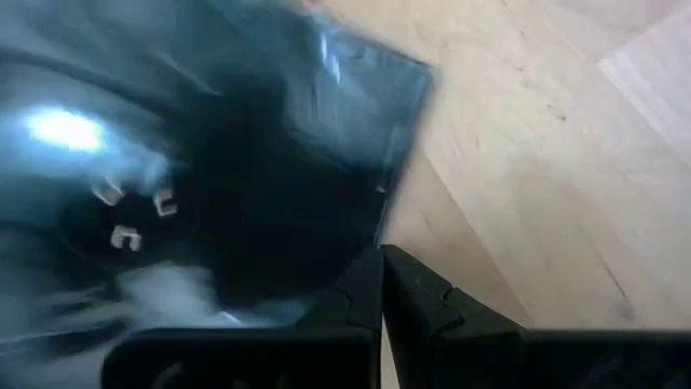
> Between the smoky jewel case @ <217, 162> and the surface at <80, 354>, how far is it (centimetres)?
10.4
> Let me know the depth of the smoky jewel case @ <217, 162>. Answer in centimetres.
15.0
> Relative to the surface at <500, 320>, how far back does the surface at <164, 225> sit (centimetres)?
9.0
